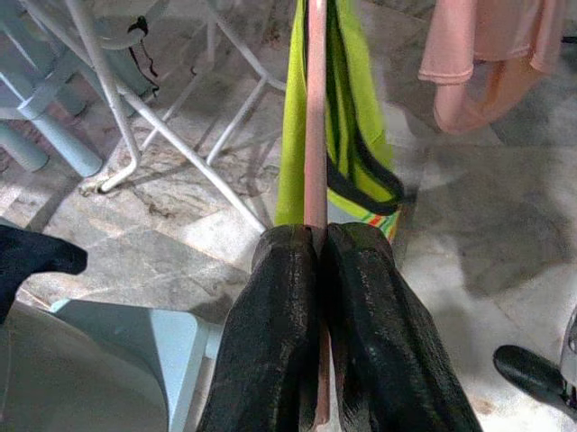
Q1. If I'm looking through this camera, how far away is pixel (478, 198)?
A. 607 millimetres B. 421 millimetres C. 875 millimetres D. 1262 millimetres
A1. C.

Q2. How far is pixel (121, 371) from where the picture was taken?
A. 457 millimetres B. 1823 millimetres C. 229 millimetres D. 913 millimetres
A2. A.

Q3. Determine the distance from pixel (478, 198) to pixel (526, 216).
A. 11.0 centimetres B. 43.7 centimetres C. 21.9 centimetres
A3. A.

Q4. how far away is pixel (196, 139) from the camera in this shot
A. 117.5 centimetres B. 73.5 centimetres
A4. A.

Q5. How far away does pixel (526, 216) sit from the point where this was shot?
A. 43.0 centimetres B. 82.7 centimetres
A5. B.

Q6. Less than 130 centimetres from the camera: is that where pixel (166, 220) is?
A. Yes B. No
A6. A.

